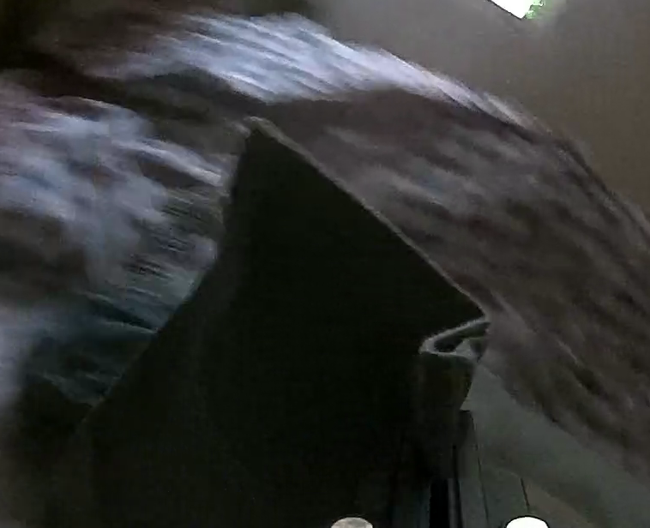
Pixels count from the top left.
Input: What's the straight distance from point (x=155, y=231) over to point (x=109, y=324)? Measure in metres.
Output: Roughly 0.174 m in a straight line.
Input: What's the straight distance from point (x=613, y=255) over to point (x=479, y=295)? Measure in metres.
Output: Roughly 0.297 m in a straight line.
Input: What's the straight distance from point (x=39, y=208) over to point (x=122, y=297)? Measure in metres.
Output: Roughly 0.163 m in a straight line.
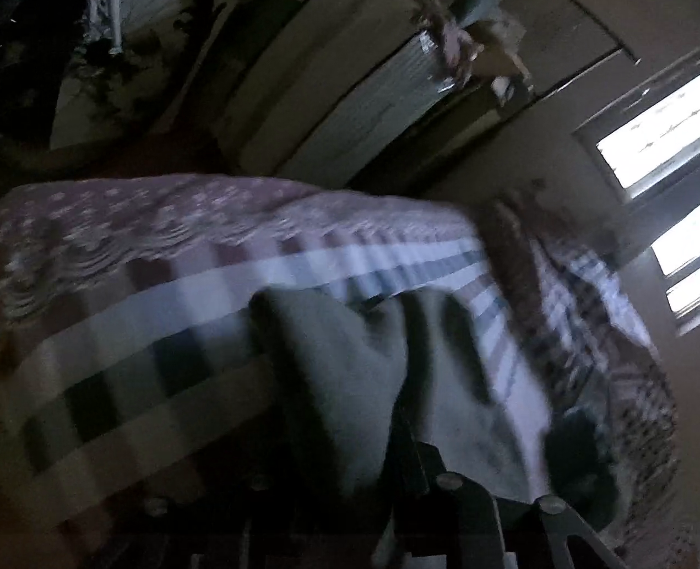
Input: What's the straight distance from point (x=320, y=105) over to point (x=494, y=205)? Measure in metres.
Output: Roughly 0.471 m in a straight line.
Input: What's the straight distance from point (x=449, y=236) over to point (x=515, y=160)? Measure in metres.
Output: Roughly 0.902 m in a straight line.
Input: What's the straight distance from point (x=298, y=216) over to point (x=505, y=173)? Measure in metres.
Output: Roughly 1.208 m in a straight line.
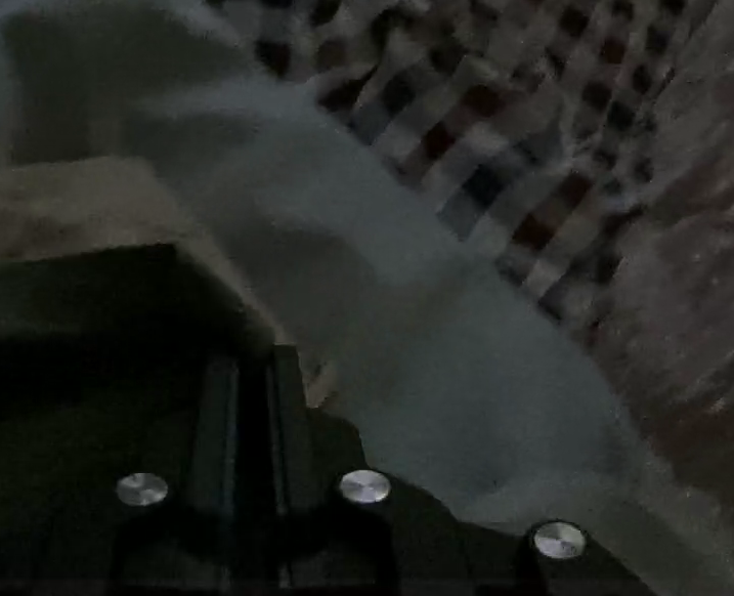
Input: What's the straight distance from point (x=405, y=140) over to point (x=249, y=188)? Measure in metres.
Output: Roughly 0.133 m in a straight line.
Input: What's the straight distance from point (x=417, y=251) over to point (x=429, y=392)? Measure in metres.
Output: Roughly 0.083 m in a straight line.
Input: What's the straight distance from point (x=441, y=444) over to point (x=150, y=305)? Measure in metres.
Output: Roughly 0.189 m in a straight line.
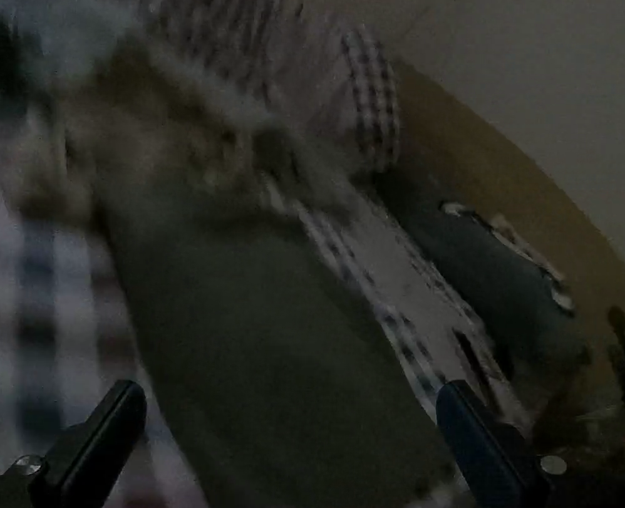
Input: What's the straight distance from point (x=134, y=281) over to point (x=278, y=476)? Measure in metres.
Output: Roughly 0.148 m in a straight line.
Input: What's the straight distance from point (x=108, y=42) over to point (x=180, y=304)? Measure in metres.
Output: Roughly 0.426 m in a straight line.
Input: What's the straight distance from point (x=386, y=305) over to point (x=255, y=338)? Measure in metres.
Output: Roughly 0.301 m in a straight line.
